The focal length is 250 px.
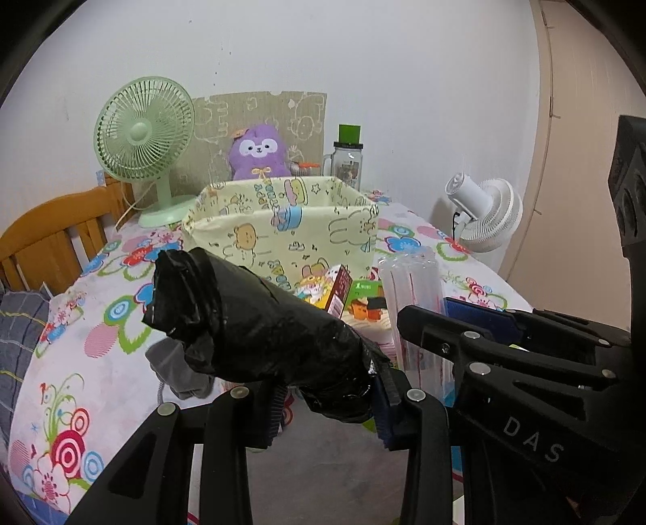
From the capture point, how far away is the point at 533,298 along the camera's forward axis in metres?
0.93

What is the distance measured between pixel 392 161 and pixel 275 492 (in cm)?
82.9

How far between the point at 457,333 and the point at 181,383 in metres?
0.18

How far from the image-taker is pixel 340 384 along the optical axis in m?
0.08

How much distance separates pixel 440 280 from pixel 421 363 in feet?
0.16

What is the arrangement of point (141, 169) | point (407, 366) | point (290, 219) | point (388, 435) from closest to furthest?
1. point (388, 435)
2. point (407, 366)
3. point (290, 219)
4. point (141, 169)

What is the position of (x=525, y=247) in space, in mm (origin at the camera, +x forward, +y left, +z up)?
(956, -1018, 177)

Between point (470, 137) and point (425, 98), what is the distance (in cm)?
26.1

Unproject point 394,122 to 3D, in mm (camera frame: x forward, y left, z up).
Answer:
(633, -213, 493)

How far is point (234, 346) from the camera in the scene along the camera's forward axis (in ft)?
0.18

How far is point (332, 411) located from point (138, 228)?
1.869 ft

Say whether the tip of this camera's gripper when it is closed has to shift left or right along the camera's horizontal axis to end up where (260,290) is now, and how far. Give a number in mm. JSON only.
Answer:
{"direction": "left", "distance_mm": 17}

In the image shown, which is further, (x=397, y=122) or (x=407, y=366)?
(x=397, y=122)

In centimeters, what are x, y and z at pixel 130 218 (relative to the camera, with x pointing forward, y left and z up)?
(51.6, 54.2, 17.8)

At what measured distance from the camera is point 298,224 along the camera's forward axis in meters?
0.23

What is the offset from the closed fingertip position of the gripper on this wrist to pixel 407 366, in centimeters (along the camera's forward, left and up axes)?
(0.8, -5.0, -1.6)

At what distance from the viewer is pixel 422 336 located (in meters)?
0.11

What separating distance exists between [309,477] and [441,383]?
102 millimetres

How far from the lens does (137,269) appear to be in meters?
0.30

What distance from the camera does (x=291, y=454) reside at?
0.14 meters

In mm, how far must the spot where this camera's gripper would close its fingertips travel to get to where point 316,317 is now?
62

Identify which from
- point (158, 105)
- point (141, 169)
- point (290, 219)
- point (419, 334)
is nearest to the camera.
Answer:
point (419, 334)

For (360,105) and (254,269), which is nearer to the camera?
(254,269)

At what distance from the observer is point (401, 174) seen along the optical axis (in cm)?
74.2

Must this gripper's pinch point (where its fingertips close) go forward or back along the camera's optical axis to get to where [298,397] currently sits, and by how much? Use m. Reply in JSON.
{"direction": "forward", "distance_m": 0.044}

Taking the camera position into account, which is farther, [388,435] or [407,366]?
[407,366]

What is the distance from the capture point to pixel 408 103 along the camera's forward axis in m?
0.60
